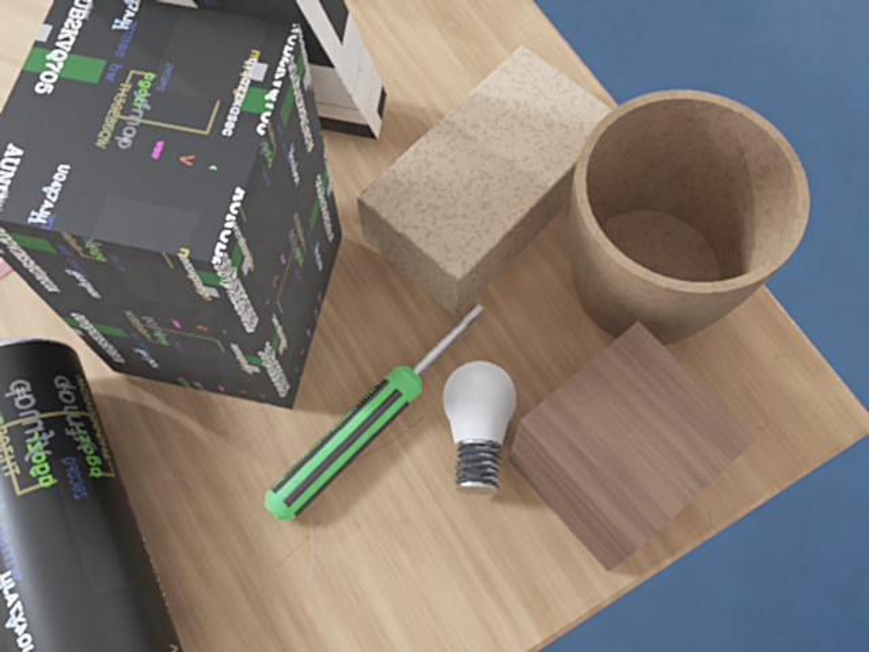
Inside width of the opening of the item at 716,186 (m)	0.07
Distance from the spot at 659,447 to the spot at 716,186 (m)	0.12
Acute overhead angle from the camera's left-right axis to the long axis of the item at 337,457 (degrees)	46
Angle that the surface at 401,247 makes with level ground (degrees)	90
